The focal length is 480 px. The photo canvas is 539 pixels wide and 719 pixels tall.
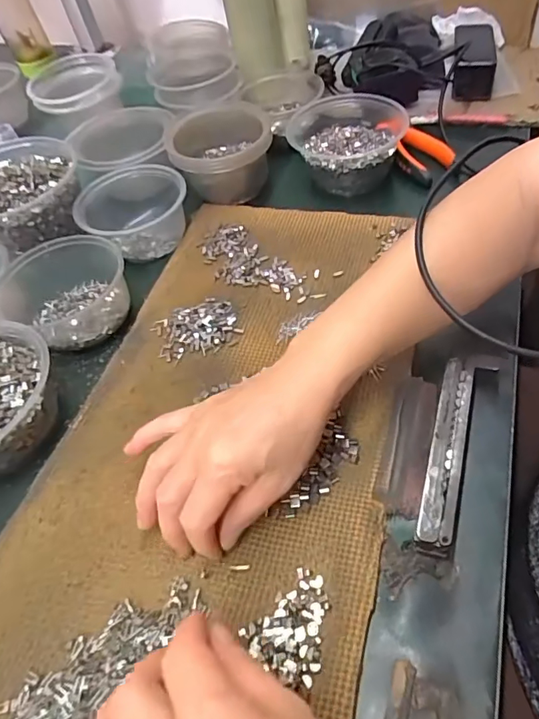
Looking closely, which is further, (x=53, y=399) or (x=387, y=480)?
(x=53, y=399)

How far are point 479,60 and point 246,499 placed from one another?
1.954ft

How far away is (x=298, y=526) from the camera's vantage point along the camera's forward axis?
331 mm

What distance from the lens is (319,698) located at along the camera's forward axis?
0.27 meters

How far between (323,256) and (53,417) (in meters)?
0.28

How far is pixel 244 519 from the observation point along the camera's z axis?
12.28 inches

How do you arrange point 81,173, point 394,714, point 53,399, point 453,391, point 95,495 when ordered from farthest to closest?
point 81,173 → point 53,399 → point 95,495 → point 453,391 → point 394,714

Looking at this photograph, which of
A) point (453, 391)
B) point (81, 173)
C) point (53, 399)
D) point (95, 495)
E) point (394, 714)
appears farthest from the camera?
point (81, 173)

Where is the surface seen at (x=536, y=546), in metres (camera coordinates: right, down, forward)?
(0.211, 0.148, 0.359)

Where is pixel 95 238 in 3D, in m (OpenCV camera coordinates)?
(-0.162, -0.116, 0.492)

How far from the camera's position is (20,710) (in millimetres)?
303

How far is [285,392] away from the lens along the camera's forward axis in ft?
0.98

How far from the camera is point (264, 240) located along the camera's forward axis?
518 mm

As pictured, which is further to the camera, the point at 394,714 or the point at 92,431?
the point at 92,431

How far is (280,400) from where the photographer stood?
0.30m

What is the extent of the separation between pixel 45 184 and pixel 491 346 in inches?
18.09

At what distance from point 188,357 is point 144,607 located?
0.654ft

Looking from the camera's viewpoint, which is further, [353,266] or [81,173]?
[81,173]

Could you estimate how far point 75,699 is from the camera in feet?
0.98

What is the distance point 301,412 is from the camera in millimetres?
297

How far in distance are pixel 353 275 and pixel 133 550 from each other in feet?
0.97

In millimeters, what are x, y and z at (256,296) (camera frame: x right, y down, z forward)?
(-10, -61, 472)

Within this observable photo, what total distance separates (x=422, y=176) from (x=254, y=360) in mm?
298
